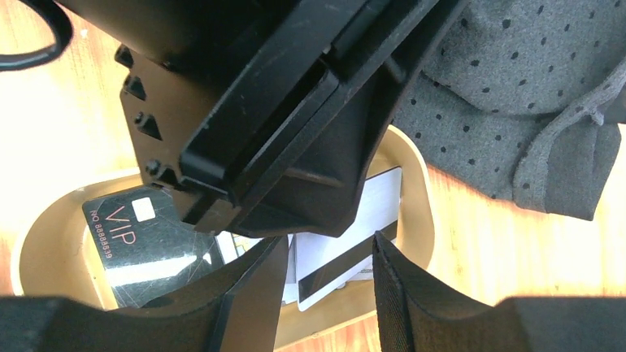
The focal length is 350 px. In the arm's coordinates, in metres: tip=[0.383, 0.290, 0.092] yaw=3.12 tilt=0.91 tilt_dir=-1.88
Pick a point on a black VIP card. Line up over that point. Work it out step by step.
Black VIP card: pixel (158, 255)
Where the gripper would land: (292, 223)
Gap right in the picture ~ -0.073 m
Gap up in the picture ~ -0.014 m
Picture right, in the arm's axes = (cos(yaw), sin(yaw)) = (cos(3.12), sin(3.12)) = (-1.000, 0.022)
Picture up, in the arm's axes = (-sin(yaw), cos(yaw)) = (-0.022, -1.000)
Move = gap right * picture right + gap up * picture up = -0.073 * (-1.000, 0.022) + (-0.014) * (-0.022, -1.000) = (0.073, 0.012) m
Target = tip + move = (0.383, 0.290) + (0.073, 0.012) = (0.456, 0.302) m
Length of the move = sqrt(0.073**2 + 0.012**2) = 0.074 m
Lined up already (within 0.02 m)? 0.074 >= 0.02, so no
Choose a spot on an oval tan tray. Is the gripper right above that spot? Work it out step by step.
Oval tan tray: pixel (58, 268)
Where the gripper would land: (292, 223)
Gap right in the picture ~ -0.113 m
Gap up in the picture ~ -0.015 m
Picture right, in the arm's axes = (cos(yaw), sin(yaw)) = (cos(3.12), sin(3.12)) = (-1.000, 0.022)
Picture up, in the arm's axes = (-sin(yaw), cos(yaw)) = (-0.022, -1.000)
Move = gap right * picture right + gap up * picture up = -0.113 * (-1.000, 0.022) + (-0.015) * (-0.022, -1.000) = (0.113, 0.013) m
Target = tip + move = (0.383, 0.290) + (0.113, 0.013) = (0.496, 0.303) m
Length of the move = sqrt(0.113**2 + 0.013**2) = 0.114 m
Lined up (within 0.02 m)? 0.114 >= 0.02, so no
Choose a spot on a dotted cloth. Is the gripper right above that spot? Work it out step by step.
Dotted cloth: pixel (519, 84)
Where the gripper would land: (292, 223)
Gap right in the picture ~ 0.120 m
Gap up in the picture ~ 0.082 m
Picture right, in the arm's axes = (cos(yaw), sin(yaw)) = (cos(3.12), sin(3.12)) = (-1.000, 0.022)
Picture up, in the arm's axes = (-sin(yaw), cos(yaw)) = (-0.022, -1.000)
Move = gap right * picture right + gap up * picture up = 0.120 * (-1.000, 0.022) + 0.082 * (-0.022, -1.000) = (-0.122, -0.079) m
Target = tip + move = (0.383, 0.290) + (-0.122, -0.079) = (0.261, 0.211) m
Length of the move = sqrt((-0.122)**2 + (-0.079)**2) = 0.145 m
Lined up (within 0.02 m)? 0.145 >= 0.02, so no
